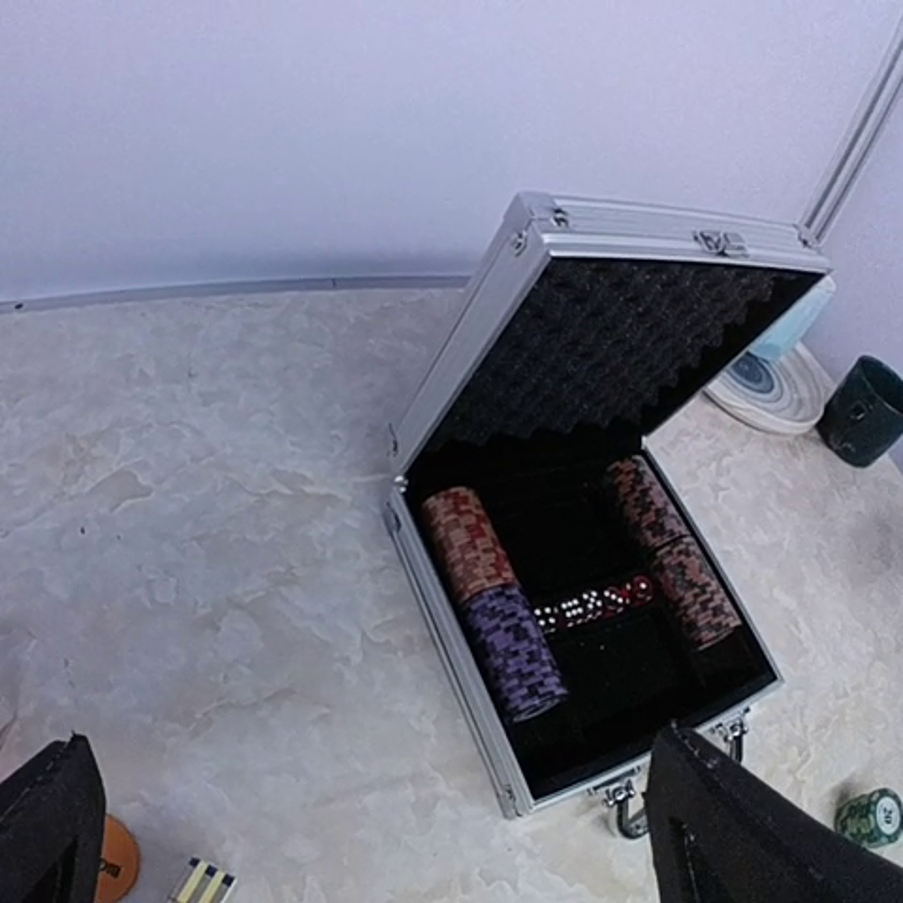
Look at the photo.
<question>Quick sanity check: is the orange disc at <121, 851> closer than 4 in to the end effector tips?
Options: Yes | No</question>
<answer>No</answer>
